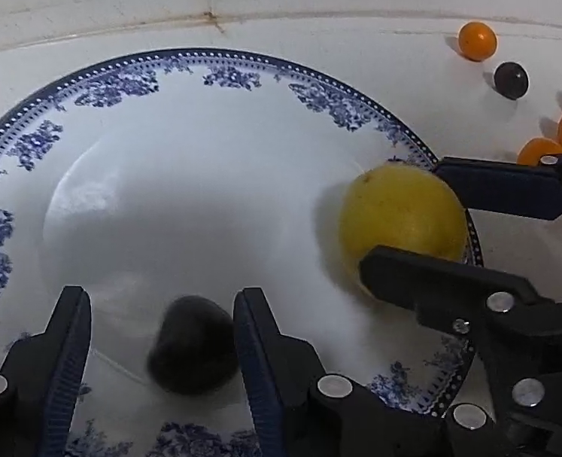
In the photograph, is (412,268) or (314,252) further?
(314,252)

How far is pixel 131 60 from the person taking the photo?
0.220 metres

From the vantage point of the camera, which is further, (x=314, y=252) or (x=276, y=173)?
(x=276, y=173)

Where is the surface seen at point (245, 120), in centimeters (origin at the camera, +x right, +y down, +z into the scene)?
(-1.6, -5.2, 21.9)

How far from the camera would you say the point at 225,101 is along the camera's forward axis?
0.223 meters

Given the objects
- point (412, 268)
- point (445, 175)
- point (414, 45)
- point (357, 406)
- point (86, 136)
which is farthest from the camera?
point (414, 45)

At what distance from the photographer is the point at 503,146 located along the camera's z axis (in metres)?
0.265

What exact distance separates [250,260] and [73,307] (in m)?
0.079

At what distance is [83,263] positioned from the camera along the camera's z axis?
0.154m

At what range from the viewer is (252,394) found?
3.89 inches

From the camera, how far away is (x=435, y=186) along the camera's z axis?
0.149 meters

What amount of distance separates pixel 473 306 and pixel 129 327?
0.105 metres

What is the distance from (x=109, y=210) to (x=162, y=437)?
91 mm

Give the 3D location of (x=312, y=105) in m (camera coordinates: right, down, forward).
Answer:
(0.018, -0.062, 0.231)

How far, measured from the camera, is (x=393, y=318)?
0.540ft

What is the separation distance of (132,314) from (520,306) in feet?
0.387

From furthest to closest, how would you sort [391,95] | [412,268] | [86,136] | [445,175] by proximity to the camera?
[391,95], [86,136], [445,175], [412,268]

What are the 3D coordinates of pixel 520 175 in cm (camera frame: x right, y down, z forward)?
(8.7, -1.6, 14.9)

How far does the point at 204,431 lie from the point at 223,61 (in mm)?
185

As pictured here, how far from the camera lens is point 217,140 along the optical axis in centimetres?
20.8

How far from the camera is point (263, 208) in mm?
189

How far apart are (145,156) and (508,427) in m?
0.171

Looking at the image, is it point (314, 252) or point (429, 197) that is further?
point (314, 252)
